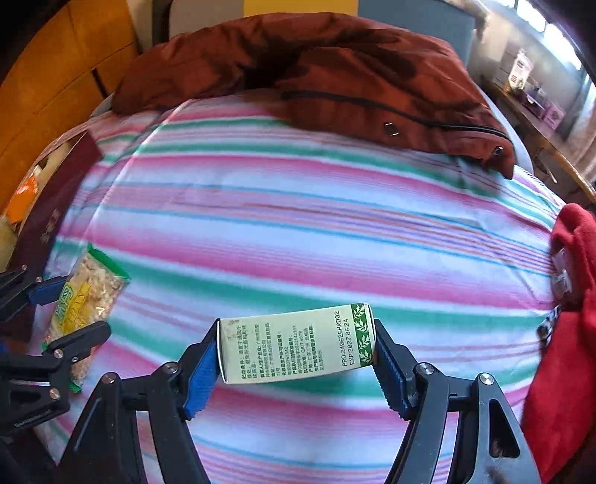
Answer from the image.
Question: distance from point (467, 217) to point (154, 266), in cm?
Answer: 25.4 centimeters

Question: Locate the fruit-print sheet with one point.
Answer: I can't see the fruit-print sheet here.

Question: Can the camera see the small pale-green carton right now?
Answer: yep

